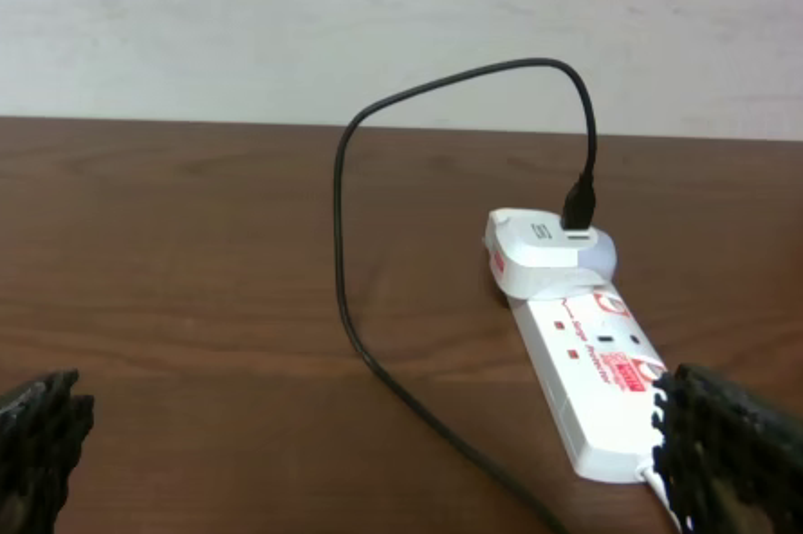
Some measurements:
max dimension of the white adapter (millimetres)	159
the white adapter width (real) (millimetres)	61
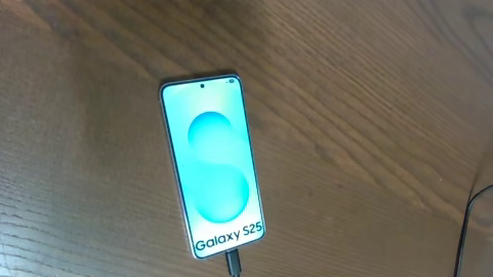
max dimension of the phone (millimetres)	143
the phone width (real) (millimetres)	68
